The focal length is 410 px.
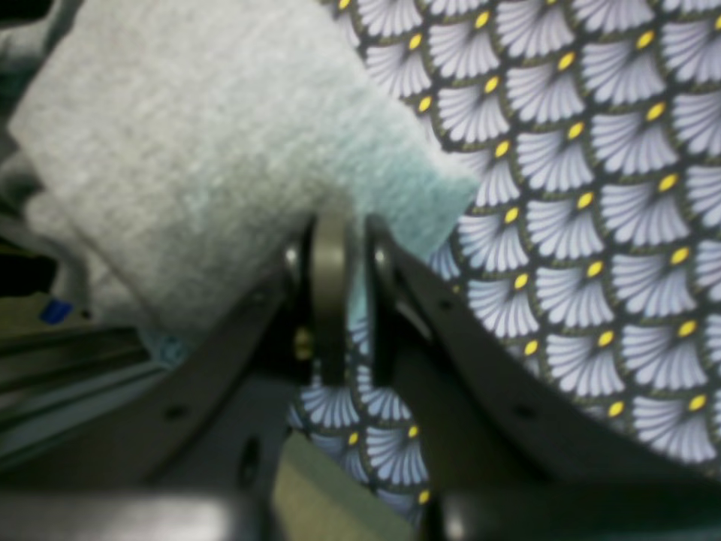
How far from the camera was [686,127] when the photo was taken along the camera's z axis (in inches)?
6.19

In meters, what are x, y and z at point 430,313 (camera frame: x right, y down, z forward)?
(0.014, 0.008, 0.081)

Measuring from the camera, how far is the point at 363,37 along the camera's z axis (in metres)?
0.181

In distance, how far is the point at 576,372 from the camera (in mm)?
167

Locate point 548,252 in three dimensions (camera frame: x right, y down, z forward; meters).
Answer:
(0.076, -0.007, 0.167)

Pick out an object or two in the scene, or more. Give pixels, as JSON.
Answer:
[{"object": "grey T-shirt", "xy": [201, 150]}]

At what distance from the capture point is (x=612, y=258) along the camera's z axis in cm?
16.3

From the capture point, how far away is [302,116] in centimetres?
12.2

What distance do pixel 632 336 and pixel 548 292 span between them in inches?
1.39

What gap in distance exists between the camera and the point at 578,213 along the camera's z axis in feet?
0.541

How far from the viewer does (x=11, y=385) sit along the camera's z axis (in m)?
0.240

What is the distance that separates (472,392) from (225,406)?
0.121ft

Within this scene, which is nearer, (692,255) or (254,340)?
(254,340)

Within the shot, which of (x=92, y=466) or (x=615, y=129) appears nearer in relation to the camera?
(x=92, y=466)

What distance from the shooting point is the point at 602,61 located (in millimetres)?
162

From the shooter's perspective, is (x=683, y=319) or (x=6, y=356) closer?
(x=683, y=319)

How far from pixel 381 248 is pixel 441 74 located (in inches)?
4.35

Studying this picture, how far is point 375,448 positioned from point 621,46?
194mm
